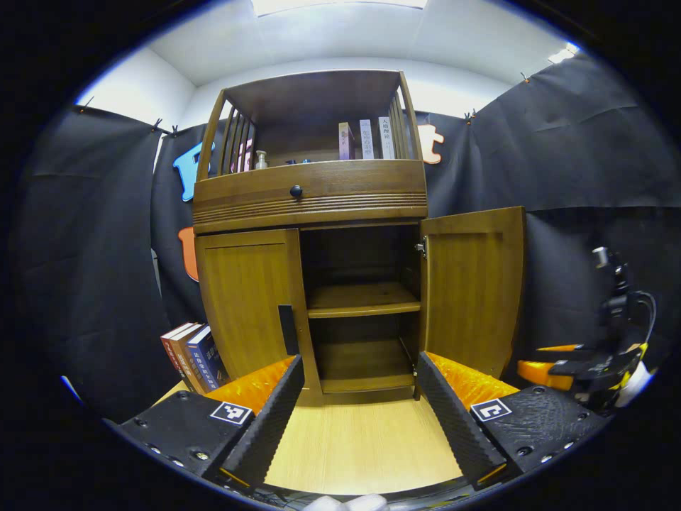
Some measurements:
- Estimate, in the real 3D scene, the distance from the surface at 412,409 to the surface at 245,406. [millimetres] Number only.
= 628
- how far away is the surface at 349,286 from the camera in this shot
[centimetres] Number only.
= 73
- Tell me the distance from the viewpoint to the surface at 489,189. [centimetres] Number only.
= 91
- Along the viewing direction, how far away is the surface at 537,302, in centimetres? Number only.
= 72
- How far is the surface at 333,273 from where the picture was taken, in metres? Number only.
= 0.82
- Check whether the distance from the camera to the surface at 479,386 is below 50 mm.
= no
